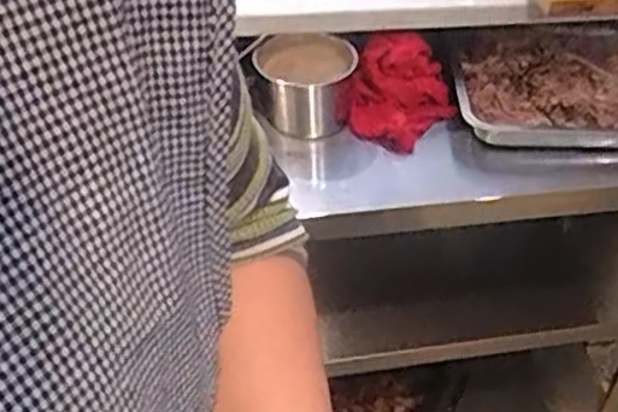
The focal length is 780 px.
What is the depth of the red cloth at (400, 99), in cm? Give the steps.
Edges: (400, 32), (400, 153)
True size ≈ 14.7 cm
Size in the image = 153 − 32 = 121 px
Distance from the camera = focal length × true size / size in the image = 780 × 14.7 / 121 = 94.8 cm
